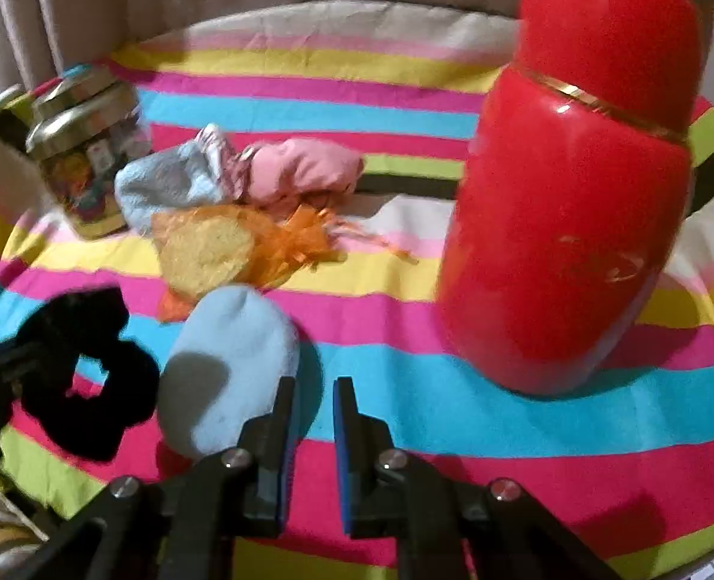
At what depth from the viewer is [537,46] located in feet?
0.357

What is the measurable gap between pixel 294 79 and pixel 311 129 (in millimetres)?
104

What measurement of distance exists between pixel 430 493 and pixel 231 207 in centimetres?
26.4

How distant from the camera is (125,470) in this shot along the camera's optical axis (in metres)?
0.171

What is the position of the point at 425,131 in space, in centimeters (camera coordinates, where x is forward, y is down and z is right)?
(44.4, -20.5, 9.3)

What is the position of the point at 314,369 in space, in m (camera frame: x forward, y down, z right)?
(0.221, 0.048, -0.026)

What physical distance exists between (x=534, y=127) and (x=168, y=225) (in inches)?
10.43

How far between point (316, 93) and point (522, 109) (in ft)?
1.413

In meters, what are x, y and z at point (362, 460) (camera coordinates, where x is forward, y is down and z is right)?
(0.080, 0.040, 0.002)

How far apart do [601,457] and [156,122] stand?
0.632 m

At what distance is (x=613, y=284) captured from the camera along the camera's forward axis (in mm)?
132

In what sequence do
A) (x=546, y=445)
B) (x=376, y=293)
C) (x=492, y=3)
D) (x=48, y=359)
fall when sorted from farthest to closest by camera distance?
(x=492, y=3) > (x=376, y=293) > (x=546, y=445) > (x=48, y=359)

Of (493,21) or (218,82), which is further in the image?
(218,82)

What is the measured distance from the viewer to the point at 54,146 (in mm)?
235

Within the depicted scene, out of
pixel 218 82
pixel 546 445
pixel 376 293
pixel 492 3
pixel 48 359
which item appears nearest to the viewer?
pixel 48 359

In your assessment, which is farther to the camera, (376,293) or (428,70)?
(428,70)

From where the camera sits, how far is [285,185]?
28.9cm

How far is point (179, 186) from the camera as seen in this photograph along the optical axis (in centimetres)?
28.2

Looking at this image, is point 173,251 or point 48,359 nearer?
point 48,359

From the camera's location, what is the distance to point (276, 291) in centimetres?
26.4

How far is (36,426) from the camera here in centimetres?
17.8

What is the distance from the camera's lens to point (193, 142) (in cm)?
29.0

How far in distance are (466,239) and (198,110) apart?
47.2 centimetres
